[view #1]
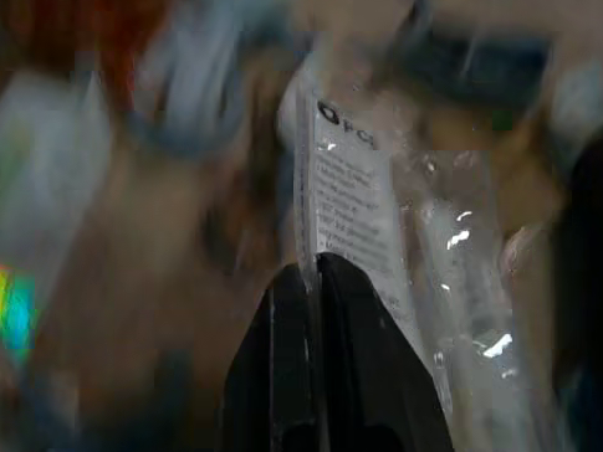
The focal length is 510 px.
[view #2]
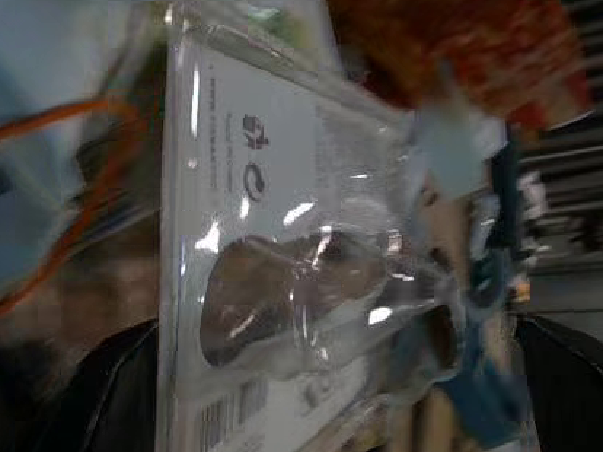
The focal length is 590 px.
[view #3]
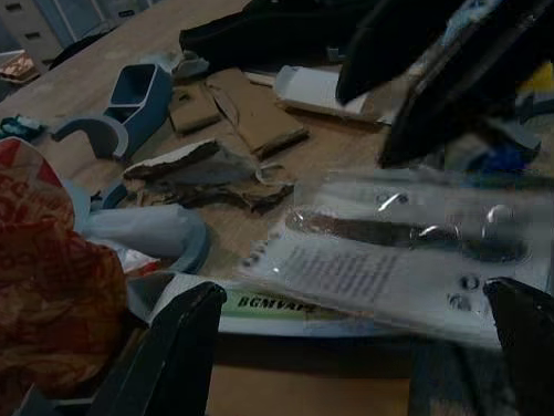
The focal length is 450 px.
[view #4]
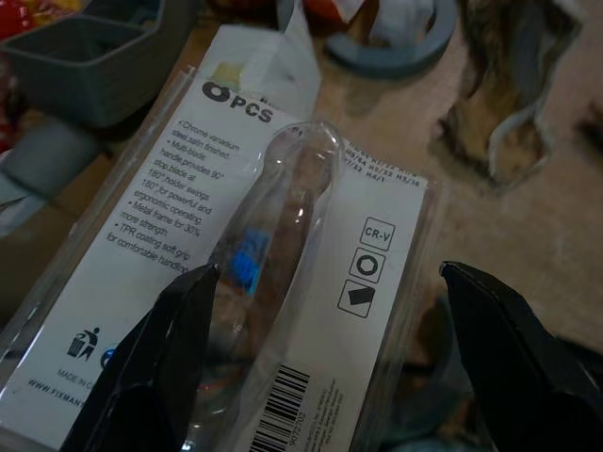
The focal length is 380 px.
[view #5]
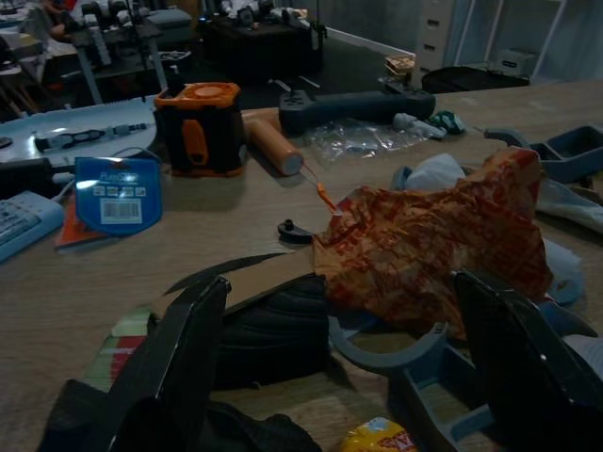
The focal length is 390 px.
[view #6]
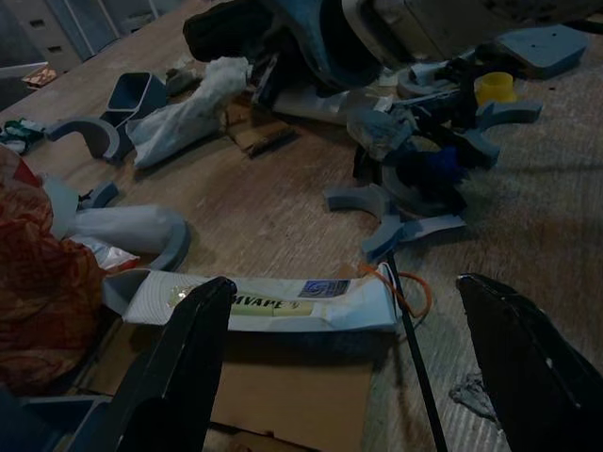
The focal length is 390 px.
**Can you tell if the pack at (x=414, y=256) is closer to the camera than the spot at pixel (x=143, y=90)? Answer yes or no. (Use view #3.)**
yes

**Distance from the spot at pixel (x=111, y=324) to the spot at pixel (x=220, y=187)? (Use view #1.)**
approx. 3.1 inches

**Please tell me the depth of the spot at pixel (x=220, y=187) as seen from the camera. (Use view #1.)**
approx. 9.3 inches

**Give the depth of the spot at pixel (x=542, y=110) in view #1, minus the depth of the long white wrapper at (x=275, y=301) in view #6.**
5.3 inches

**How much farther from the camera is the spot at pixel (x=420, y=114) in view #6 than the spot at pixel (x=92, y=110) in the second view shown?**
6.8 inches

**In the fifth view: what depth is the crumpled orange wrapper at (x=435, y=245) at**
approx. 9.2 inches

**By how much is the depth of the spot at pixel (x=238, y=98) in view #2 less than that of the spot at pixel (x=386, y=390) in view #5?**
3.9 inches

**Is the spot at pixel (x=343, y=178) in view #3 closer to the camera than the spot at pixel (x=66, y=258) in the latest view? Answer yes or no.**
no

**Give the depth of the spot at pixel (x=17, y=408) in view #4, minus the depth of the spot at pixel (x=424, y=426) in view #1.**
1.8 inches

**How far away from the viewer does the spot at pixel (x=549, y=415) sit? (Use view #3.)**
approx. 3.0 inches

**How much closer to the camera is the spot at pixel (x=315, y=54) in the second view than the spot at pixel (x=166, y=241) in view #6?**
1.5 inches

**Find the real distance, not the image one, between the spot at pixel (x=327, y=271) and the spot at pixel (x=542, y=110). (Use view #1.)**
approx. 10.7 inches

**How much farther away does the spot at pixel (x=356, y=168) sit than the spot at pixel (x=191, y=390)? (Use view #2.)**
approx. 3.1 inches

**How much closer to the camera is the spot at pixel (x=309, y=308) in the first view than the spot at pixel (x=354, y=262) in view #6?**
5.2 inches

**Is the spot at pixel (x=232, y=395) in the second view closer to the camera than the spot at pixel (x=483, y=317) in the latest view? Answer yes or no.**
no

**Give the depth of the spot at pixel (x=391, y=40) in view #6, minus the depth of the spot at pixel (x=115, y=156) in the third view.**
-6.6 inches

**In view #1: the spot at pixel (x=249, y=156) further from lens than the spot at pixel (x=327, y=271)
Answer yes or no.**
yes

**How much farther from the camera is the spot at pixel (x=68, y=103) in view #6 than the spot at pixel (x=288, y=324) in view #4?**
14.0 inches

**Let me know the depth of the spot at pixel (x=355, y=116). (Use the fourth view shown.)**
approx. 6.8 inches

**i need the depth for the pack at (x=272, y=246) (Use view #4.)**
approx. 4.9 inches

